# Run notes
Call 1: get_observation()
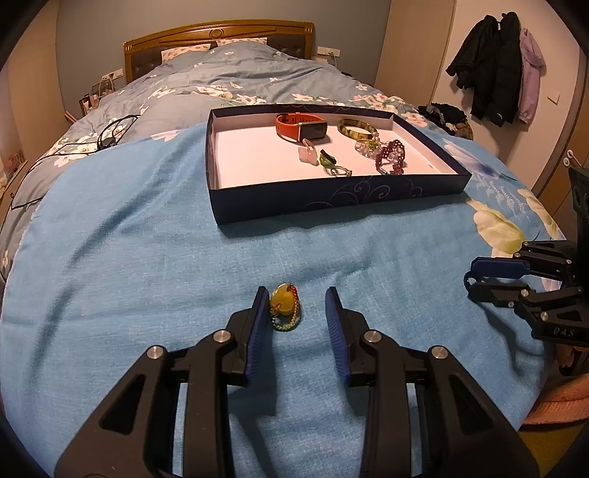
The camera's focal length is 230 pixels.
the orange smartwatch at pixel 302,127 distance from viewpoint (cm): 24.0
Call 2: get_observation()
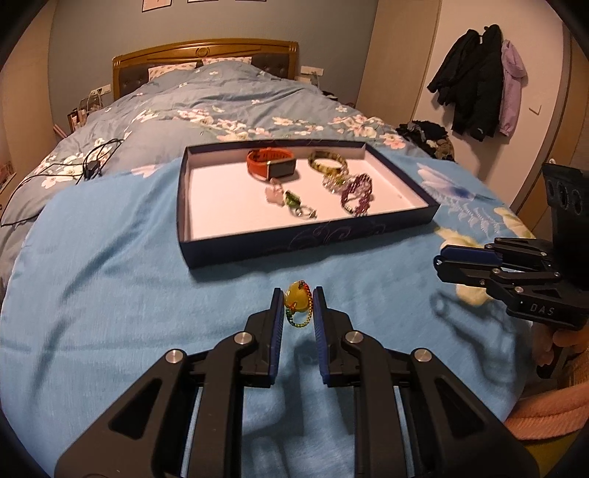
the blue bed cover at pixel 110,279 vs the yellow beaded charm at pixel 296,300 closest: yellow beaded charm
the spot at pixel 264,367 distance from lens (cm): 6.7
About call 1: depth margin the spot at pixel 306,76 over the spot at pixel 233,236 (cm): 84.1
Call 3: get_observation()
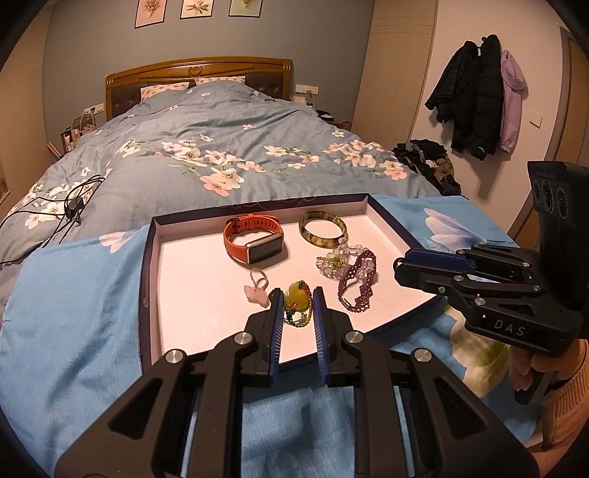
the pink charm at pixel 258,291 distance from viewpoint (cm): 19.5
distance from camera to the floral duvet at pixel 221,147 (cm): 75.9
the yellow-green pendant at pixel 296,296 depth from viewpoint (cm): 12.1
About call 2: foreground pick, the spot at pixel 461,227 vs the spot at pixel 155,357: spot at pixel 155,357
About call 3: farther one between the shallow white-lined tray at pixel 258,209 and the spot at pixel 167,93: spot at pixel 167,93
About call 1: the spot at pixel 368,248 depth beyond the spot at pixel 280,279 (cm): 2.4
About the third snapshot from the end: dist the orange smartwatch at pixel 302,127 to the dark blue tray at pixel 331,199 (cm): 11.7
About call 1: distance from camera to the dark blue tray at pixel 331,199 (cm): 17.8
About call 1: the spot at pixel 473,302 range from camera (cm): 13.6
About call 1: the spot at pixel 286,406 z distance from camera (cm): 8.9
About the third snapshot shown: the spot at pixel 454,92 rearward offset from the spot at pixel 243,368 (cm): 94.8
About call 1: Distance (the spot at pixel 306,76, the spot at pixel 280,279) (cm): 123.8
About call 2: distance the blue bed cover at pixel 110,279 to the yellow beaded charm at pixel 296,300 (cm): 16.1
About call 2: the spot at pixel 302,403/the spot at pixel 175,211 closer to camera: spot at pixel 302,403
